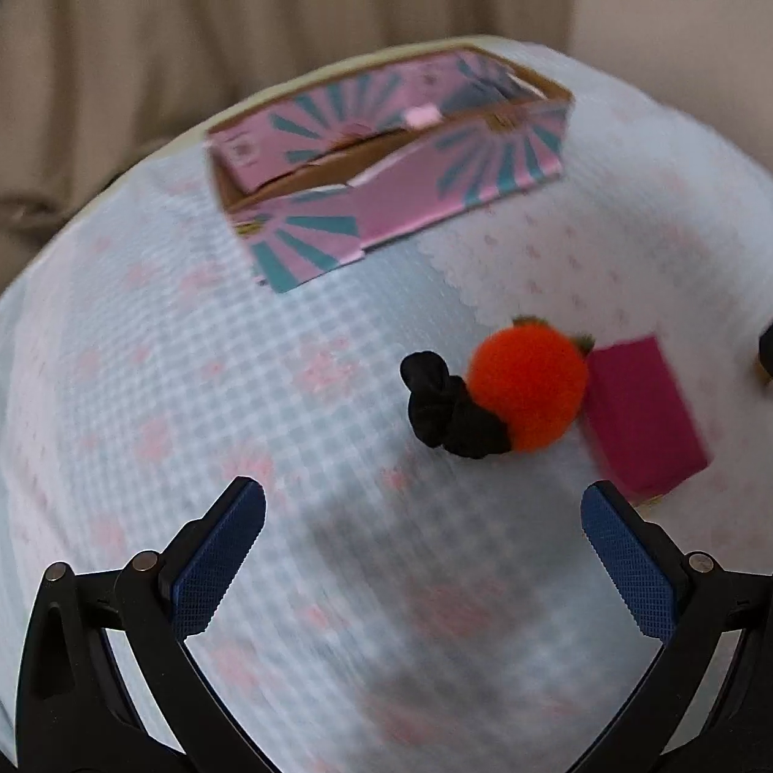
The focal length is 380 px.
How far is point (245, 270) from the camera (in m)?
0.318
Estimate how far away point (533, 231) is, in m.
0.316
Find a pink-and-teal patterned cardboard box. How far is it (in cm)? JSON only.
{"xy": [348, 164], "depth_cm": 22.7}
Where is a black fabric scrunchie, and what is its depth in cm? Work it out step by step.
Position in the image: (443, 413)
Edges: (400, 367), (485, 455)
Size in the image = sqrt((485 - 400)^2 + (455 - 367)^2) = 122 px
Actual size ≈ 7.1 cm
Distance from the camera = focal length * actual size / size in the image = 380 * 7.1 / 122 = 22.1 cm
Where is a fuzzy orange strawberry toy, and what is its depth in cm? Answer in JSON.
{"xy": [521, 391], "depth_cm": 19.9}
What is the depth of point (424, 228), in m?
0.324
